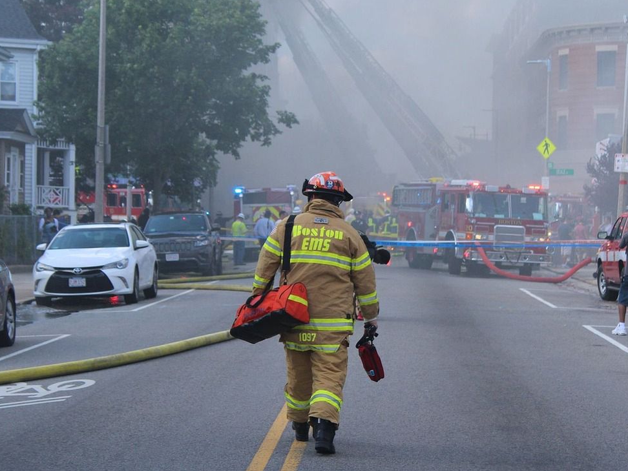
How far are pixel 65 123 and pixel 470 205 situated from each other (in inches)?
635

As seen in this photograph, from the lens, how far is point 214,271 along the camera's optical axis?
27289 mm

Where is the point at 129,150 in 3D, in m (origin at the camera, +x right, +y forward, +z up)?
(-6.78, 36.83, 3.11)

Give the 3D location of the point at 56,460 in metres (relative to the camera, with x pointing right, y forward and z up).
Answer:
(-1.72, 6.69, -1.51)

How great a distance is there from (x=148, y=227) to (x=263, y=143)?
45.6 ft

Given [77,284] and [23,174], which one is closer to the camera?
[77,284]

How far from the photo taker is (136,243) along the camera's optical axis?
19.7 meters

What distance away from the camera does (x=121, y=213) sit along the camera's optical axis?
2142 inches

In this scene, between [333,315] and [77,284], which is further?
[77,284]

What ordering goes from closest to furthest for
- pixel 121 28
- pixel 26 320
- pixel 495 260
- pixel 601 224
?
pixel 26 320
pixel 495 260
pixel 121 28
pixel 601 224

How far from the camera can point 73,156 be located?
43.9 m

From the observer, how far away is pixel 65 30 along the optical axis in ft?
206

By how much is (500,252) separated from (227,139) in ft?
42.8

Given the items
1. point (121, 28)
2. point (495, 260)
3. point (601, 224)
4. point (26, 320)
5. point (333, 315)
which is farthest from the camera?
point (601, 224)

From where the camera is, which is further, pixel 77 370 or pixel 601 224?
pixel 601 224

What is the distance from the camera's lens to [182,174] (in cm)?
3961

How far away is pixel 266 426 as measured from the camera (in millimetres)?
7828

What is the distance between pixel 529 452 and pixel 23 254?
2395 cm

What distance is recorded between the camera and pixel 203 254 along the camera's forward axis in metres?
25.8

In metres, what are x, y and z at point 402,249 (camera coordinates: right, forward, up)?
(3.25, 36.91, -0.50)

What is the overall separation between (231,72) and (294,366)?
30773 millimetres

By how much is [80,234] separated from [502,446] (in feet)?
45.5

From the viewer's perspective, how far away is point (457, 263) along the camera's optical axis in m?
29.3
